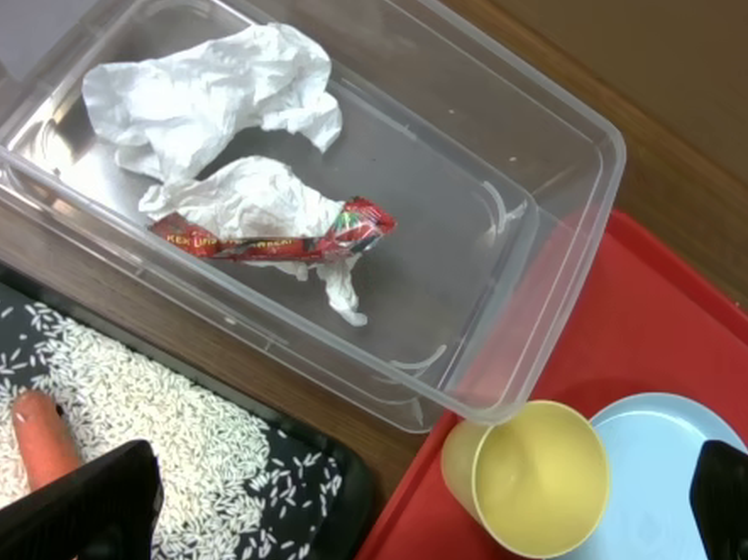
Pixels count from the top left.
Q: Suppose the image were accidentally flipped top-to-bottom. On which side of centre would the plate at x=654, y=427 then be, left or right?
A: right
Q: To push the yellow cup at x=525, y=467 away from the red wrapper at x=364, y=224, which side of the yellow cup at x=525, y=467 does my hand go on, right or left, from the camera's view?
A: left
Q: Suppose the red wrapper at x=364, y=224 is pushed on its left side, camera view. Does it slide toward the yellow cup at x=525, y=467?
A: yes
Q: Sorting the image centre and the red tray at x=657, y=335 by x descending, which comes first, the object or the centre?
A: the object
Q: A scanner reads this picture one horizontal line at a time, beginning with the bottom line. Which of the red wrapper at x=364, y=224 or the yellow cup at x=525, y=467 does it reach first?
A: the yellow cup
